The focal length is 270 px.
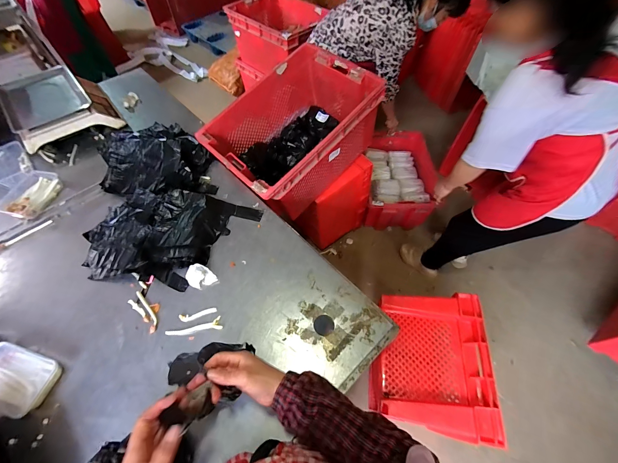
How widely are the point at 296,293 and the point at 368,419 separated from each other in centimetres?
36.3

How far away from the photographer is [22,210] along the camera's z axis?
793 mm

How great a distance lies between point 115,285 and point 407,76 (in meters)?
2.51

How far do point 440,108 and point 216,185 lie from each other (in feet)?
6.57

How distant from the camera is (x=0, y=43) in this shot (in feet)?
5.70

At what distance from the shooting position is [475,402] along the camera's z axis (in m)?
0.77

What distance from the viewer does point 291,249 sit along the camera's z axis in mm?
771

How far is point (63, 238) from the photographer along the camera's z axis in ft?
2.58

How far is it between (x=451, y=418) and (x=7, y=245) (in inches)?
53.02

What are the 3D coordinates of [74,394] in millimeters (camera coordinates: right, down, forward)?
(-524, 364, 610)

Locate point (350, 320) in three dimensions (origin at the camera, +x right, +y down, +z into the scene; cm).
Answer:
(10.4, 22.3, 68.3)

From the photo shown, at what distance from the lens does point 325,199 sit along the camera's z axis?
1173mm

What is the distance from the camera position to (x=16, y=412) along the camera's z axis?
0.55 metres

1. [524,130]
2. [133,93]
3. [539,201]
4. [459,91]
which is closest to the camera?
[524,130]

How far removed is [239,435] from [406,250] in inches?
48.18

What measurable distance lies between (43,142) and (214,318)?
2.759 ft

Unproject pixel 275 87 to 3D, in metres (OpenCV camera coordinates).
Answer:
(-0.135, -0.582, 1.104)

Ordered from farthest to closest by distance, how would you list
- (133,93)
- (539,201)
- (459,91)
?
(459,91), (133,93), (539,201)

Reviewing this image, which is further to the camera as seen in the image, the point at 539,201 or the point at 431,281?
the point at 431,281

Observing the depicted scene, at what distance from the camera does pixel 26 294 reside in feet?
2.35

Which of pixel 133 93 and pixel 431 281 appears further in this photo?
pixel 431 281

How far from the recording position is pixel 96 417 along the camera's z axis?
1.906 feet

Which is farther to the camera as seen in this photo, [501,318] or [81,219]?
[501,318]
